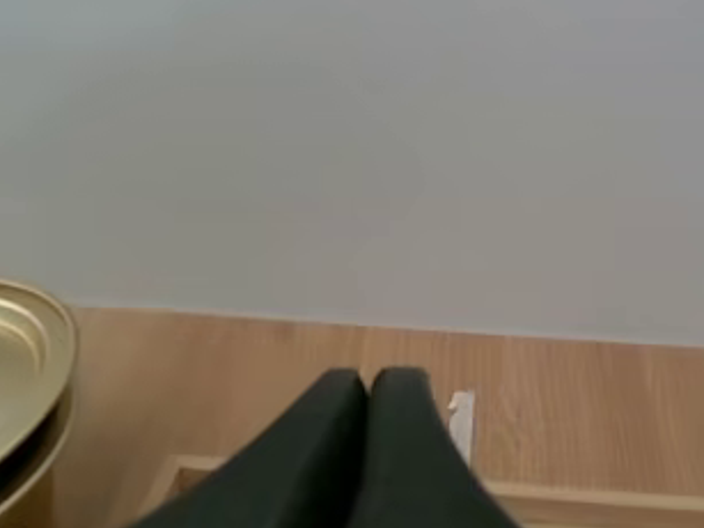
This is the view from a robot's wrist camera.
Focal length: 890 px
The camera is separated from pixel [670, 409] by 19.2 inches.
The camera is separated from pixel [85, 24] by 19.3 inches.
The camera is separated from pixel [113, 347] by 22.4 inches.
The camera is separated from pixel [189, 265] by 22.2 inches.
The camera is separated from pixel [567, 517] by 16.0 inches.
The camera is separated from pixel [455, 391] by 20.2 inches.
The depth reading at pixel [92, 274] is 22.8 inches.
